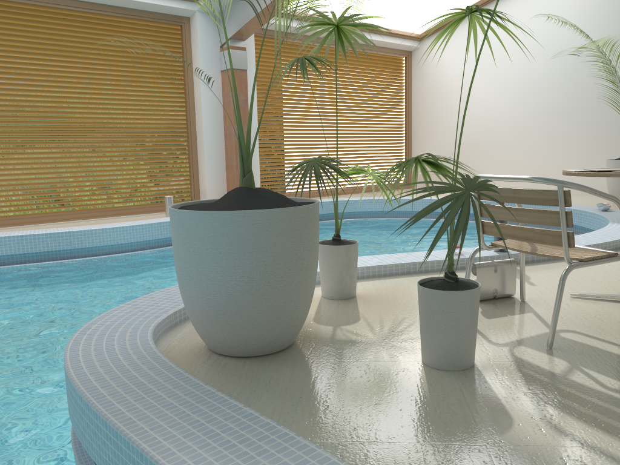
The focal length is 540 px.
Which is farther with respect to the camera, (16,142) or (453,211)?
(16,142)

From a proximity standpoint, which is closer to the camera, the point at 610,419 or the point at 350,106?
the point at 610,419

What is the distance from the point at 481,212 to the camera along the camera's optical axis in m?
2.73

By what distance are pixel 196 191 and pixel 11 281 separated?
3.98 metres

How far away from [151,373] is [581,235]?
4087 mm

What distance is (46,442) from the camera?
7.02ft

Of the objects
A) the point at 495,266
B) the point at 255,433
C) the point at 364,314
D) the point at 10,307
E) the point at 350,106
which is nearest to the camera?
the point at 255,433

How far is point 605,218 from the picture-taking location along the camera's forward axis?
19.4 ft

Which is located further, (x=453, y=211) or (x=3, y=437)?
(x=3, y=437)

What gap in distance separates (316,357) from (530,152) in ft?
29.3

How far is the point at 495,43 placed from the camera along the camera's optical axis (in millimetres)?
10235

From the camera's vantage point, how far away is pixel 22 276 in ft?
17.2

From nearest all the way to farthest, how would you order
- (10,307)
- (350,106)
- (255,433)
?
(255,433)
(10,307)
(350,106)

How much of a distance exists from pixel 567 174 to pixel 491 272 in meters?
0.66

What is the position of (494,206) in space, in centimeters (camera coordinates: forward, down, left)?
(262, -13, -90)

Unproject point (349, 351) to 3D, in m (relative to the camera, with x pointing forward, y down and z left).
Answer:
(2.33, 0.52, -0.17)

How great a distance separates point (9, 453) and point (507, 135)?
9.94 meters

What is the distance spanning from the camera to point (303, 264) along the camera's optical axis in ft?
7.32

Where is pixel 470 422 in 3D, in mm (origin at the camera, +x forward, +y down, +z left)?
(1700, 601, -509)

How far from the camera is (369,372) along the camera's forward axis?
6.92 ft

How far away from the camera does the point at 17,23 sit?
23.2ft

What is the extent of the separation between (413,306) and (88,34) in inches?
269

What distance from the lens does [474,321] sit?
209cm
